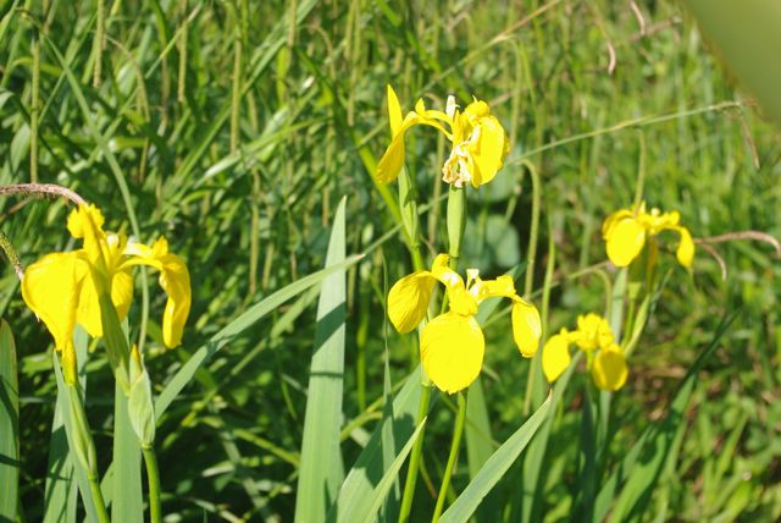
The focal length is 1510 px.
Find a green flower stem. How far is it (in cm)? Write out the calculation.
Pixel: (410, 218)
Endpoints: (404, 168), (417, 269)
Size in the image = √((417 − 404)² + (269 − 168)²) = 102 px
True size ≈ 6.0 cm
Depth = focal length × true size / size in the image = 1510 × 6.0 / 102 = 88.8 cm
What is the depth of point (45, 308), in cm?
79.9
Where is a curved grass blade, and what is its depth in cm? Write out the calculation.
Pixel: (241, 328)
Endpoints: (155, 401), (360, 254)
Size in the image = √((360 − 155)² + (401 − 254)²) = 252 px
True size ≈ 15.2 cm
Depth = focal length × true size / size in the image = 1510 × 15.2 / 252 = 91.1 cm
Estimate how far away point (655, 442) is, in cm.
125.3
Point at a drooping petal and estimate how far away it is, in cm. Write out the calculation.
Pixel: (167, 282)
Endpoints: (153, 243), (181, 341)
Size in the image = √((181 − 153)² + (341 − 243)²) = 102 px
True size ≈ 5.7 cm
Depth = focal length × true size / size in the image = 1510 × 5.7 / 102 = 84.4 cm
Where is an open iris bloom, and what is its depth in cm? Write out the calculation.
Pixel: (99, 279)
Endpoints: (22, 292), (188, 274)
Size in the image = √((188 − 22)² + (292 − 274)²) = 167 px
True size ≈ 8.9 cm
Depth = focal length × true size / size in the image = 1510 × 8.9 / 167 = 80.5 cm
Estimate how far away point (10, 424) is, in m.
1.013
